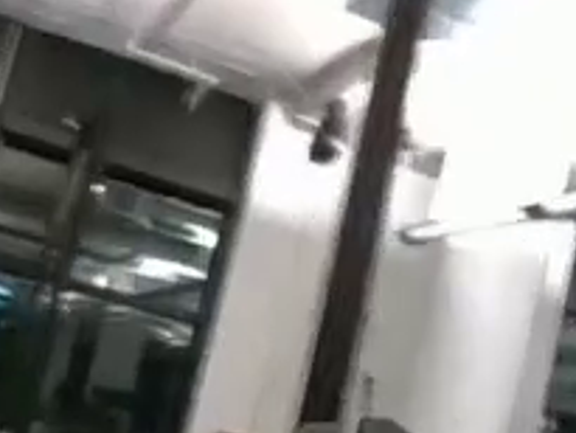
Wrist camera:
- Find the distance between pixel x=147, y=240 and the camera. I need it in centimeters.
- 515.8 cm
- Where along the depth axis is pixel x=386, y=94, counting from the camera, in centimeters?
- 92.4 cm
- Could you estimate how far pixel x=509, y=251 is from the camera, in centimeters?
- 456.0 cm
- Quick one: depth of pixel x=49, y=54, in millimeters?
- 4904 mm
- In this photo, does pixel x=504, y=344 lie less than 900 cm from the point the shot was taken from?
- yes
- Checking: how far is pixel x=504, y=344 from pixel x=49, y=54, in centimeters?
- 279.4 cm
